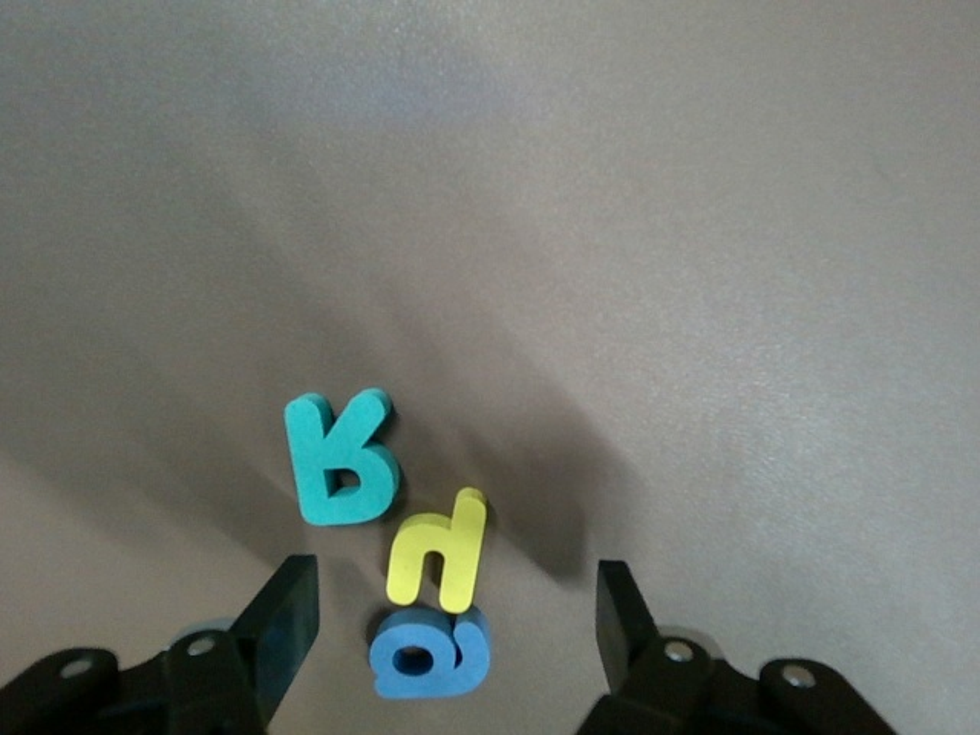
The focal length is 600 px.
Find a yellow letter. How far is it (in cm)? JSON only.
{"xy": [441, 547], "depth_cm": 15.2}
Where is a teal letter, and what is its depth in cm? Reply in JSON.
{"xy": [339, 458], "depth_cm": 14.8}
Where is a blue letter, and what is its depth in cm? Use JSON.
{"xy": [429, 651], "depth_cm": 15.9}
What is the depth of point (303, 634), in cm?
14.5
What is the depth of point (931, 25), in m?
0.131
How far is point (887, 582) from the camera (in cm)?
16.0
